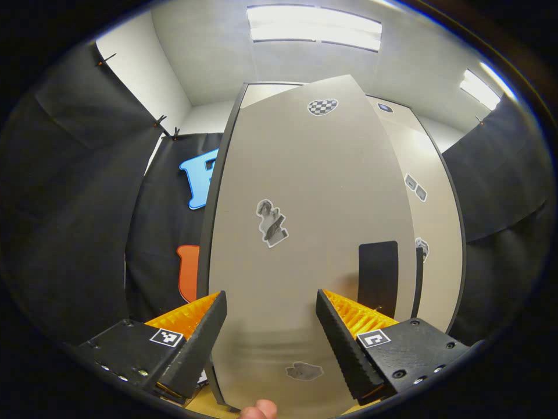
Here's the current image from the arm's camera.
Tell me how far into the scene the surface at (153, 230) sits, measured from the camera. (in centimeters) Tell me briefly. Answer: The distance from the camera to the surface at (153, 230) is 68.4 cm.
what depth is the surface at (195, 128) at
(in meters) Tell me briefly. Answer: From the viewpoint of this photo, the surface at (195, 128) is 1.505 m away.
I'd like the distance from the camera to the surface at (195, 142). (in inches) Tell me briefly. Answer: In this image, the depth of the surface at (195, 142) is roughly 36.4 in.
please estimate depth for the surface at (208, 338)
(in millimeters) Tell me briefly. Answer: The distance from the camera to the surface at (208, 338) is 80 mm.
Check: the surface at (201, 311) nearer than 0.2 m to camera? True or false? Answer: true
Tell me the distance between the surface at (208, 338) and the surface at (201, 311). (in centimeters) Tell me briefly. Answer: From the surface at (208, 338) to the surface at (201, 311) it is 2.5 cm.
